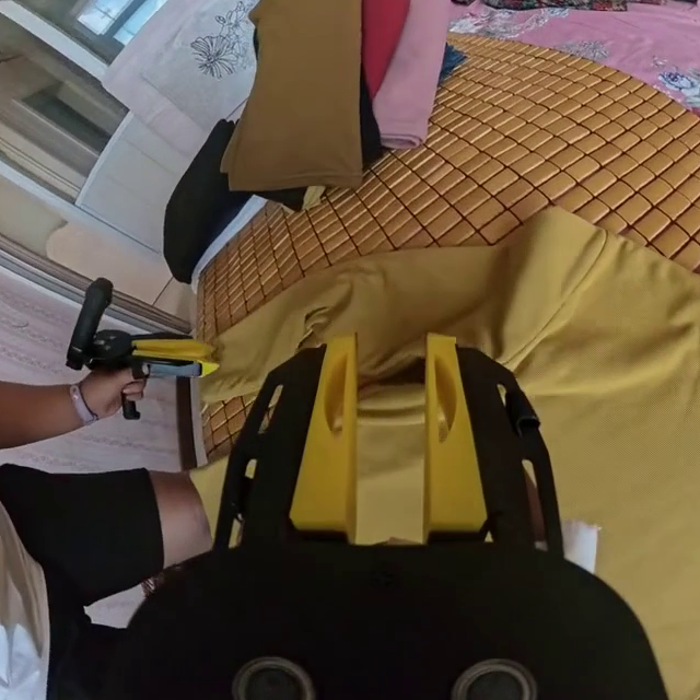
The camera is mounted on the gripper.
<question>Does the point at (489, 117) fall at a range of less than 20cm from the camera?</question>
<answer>No</answer>
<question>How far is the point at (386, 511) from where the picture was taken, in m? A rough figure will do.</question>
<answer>0.29m</answer>
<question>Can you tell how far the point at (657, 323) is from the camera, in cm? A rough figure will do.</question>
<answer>18cm</answer>
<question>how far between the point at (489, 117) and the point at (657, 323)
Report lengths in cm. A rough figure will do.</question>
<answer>38cm</answer>
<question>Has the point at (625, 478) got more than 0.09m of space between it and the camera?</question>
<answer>Yes</answer>
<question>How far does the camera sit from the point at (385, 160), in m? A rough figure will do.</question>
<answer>0.44m</answer>
